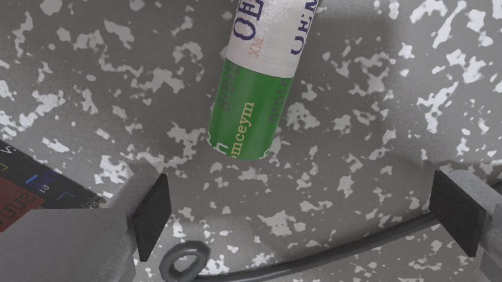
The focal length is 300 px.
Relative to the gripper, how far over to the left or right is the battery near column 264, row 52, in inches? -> left by 0.5 in
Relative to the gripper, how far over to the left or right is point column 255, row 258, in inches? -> left by 0.7 in
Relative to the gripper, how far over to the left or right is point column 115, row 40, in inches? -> left by 2.4 in
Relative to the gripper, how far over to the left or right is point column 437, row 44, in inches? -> right by 1.7 in
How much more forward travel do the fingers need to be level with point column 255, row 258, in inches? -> 0.6 in
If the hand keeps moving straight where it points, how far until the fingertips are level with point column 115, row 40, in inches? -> 0.5 in
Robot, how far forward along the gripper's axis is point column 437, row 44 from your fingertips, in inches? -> 0.4 in
